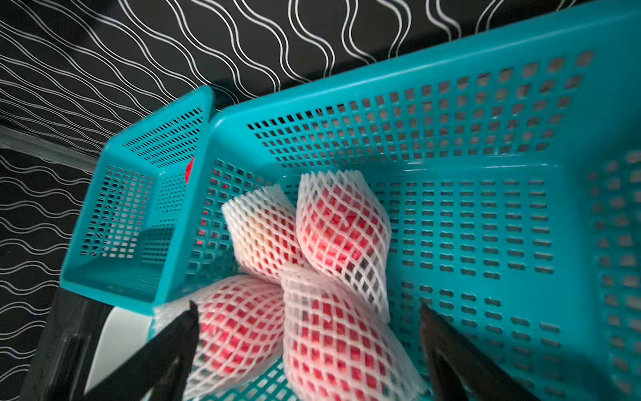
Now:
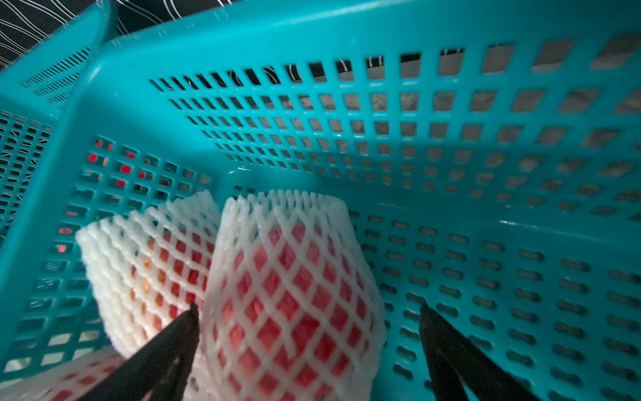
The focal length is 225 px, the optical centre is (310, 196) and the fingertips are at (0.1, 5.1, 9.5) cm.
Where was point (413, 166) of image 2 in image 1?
[394, 146]
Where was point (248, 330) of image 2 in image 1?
[319, 233]
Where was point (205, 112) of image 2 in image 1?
[276, 137]
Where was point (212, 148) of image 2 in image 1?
[273, 161]
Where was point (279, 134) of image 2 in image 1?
[320, 142]
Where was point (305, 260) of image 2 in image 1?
[342, 201]
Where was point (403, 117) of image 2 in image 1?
[382, 121]
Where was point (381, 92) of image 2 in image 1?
[371, 112]
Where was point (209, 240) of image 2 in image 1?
[284, 206]
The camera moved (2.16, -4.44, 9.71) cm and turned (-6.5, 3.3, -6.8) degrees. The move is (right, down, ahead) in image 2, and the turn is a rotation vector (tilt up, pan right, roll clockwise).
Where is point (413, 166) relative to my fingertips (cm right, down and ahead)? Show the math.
In image 1: (394, 146)
Lens distortion: small, but non-square pixels can throw off triangulation
Depth ~ 10.9 cm
Right of the camera = (x - centre x) * depth / focal length = (413 - 310) * 10.9 / 225 = 5.0 cm
Down from the camera = (y - centre y) * depth / focal length = (166 - 196) * 10.9 / 225 = -1.5 cm
From the fingertips = (right, down, depth) - fingertips = (5.0, -1.5, 10.9) - (0.1, 5.1, 9.5) = (4.9, -6.6, 1.4) cm
Would closing now pinch that exact spot? no
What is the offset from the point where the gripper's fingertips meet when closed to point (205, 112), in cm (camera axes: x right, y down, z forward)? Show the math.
In image 1: (276, 137)
Lens distortion: small
Without the rotation = (276, 137) rotated by (6.5, -3.3, 6.8) degrees = (270, 103)
Parallax in x = 270 - 205 = 65 px
Pixels from centre = 270 - 310 = -40 px
Depth = (focal length * move right - pixels from centre * move ahead) / parallax = (225 * 2.16 - (-40) * 9.71) / 65 = (486 - (-388.4)) / 65 = 874.4 / 65 = 13.5 cm
Right of the camera ~ -6.3 cm
Down from the camera ~ -4.7 cm
From the fingertips = (right, down, depth) - fingertips = (-6.3, -4.7, 13.5) - (0.1, 5.1, 9.5) = (-6.4, -9.8, 4.0) cm
Would closing now pinch that exact spot? no
